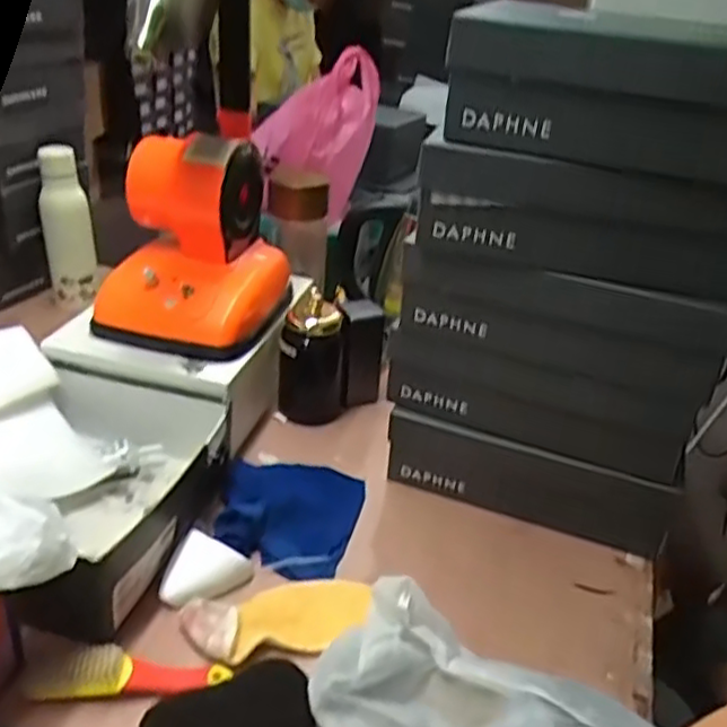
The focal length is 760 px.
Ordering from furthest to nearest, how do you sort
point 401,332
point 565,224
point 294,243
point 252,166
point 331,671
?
point 294,243 > point 252,166 > point 401,332 > point 565,224 > point 331,671

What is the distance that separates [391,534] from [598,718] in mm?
287

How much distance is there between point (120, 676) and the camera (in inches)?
23.33

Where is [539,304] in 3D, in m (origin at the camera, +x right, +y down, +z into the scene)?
(0.159, -0.054, 0.687)

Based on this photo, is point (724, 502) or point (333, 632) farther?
point (724, 502)

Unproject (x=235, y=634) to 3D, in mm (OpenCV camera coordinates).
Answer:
(-108, 229, 641)

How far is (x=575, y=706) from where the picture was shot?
1.690 ft

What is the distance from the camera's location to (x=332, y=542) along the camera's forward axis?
29.25 inches

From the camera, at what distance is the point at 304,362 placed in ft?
2.934

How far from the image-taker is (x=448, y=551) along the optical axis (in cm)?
74.7

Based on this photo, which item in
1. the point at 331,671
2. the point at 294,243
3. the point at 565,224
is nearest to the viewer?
the point at 331,671

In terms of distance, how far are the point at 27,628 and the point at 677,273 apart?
61.1 cm

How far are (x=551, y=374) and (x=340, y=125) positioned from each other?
53.8cm

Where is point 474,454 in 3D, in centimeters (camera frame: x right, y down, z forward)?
(11.6, 9.5, 79.4)

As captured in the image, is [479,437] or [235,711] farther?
[479,437]

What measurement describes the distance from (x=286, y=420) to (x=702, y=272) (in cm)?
49.9

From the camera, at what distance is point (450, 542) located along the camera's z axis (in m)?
0.756

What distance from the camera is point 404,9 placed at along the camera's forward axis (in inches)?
73.37

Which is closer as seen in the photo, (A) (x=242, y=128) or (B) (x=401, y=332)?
(B) (x=401, y=332)

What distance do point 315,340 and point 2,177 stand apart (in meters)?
0.498

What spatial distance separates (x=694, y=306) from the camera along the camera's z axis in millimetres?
631

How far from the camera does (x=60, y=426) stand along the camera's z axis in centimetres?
81.1

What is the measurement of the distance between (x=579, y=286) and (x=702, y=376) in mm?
134
